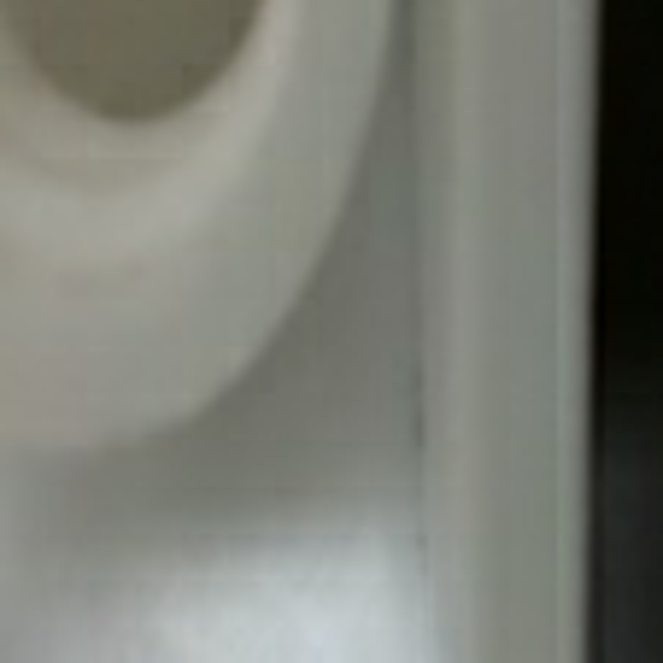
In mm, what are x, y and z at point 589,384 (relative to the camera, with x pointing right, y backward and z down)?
(24, -87, 3)

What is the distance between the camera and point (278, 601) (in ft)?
0.285

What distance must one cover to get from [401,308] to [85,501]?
3.0cm

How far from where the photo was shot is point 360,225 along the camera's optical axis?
0.080 m

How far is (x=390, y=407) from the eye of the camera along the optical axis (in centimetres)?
8.3

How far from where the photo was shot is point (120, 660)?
8.7 cm

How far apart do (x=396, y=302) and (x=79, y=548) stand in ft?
0.101

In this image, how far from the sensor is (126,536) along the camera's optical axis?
84mm

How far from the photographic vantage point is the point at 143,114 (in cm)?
7.7

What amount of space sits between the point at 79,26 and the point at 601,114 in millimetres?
44

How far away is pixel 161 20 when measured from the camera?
0.249 feet

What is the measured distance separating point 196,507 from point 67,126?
22mm

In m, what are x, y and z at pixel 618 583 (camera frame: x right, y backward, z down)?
(0.029, -0.090, 0.014)

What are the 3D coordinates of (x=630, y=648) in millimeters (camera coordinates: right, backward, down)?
(30, -92, 18)

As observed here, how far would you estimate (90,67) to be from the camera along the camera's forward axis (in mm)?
76

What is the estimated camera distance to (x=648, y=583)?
0.297ft

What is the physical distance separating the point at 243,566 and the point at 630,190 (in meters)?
0.040
